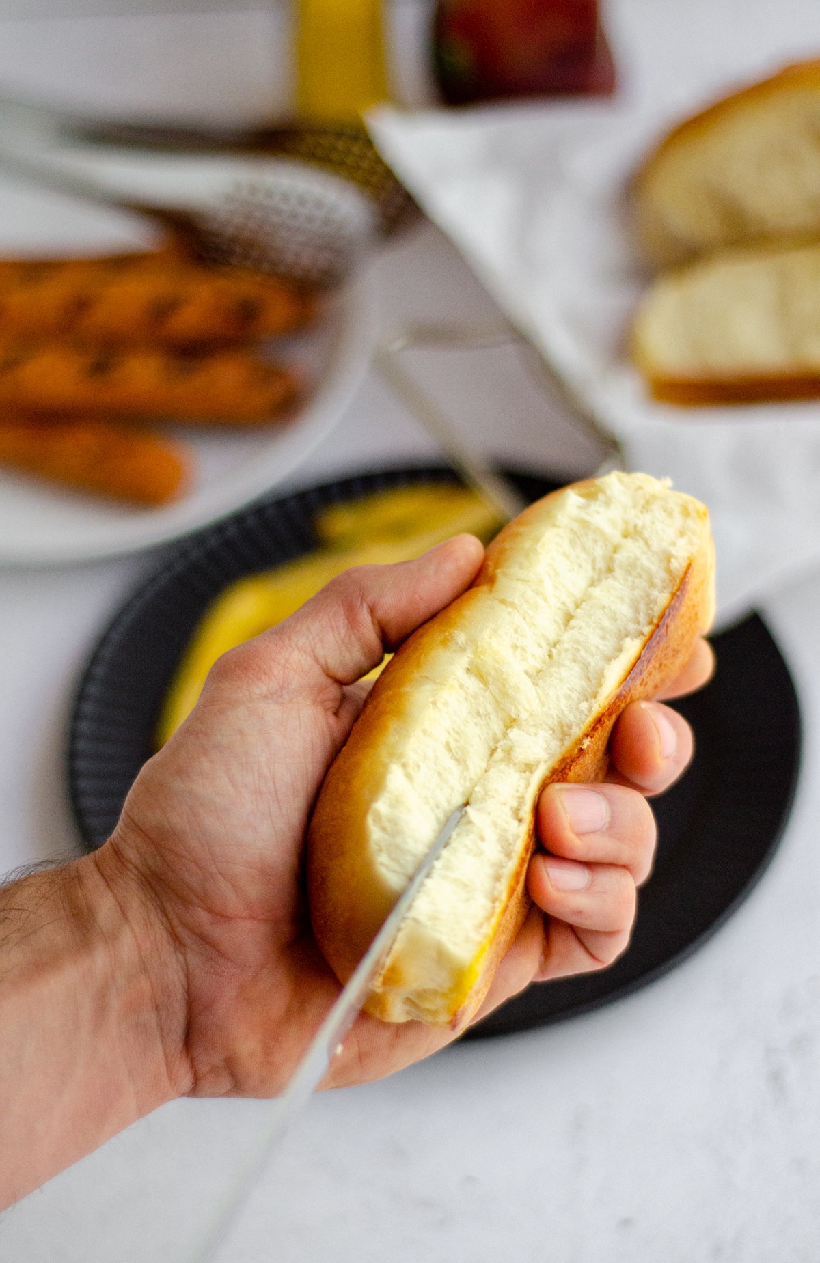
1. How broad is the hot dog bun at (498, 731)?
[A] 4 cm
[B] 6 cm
[B]
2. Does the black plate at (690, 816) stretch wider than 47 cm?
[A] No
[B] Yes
[A]
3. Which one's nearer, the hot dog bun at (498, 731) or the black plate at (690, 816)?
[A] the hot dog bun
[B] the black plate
[A]
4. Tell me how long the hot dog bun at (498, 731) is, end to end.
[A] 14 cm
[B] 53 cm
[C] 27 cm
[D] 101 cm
[A]
